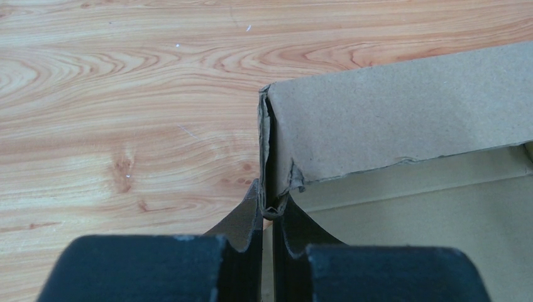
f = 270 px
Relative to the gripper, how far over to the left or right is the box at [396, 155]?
0.040 metres to the right
